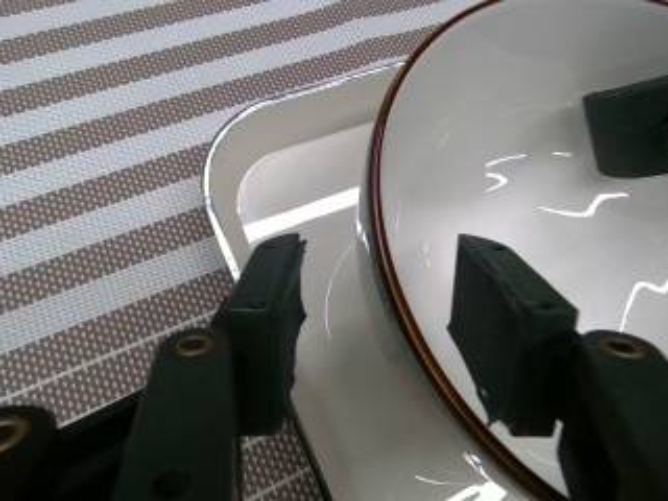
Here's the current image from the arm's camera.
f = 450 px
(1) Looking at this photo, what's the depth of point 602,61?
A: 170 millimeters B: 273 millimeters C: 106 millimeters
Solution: C
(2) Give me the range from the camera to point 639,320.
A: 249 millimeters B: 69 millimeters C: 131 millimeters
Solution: C
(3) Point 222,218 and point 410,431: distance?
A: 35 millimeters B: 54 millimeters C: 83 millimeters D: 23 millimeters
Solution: C
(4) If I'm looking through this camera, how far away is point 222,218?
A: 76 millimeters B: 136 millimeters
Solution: B
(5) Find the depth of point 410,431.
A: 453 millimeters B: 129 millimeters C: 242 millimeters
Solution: B
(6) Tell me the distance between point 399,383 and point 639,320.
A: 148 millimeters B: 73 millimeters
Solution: B
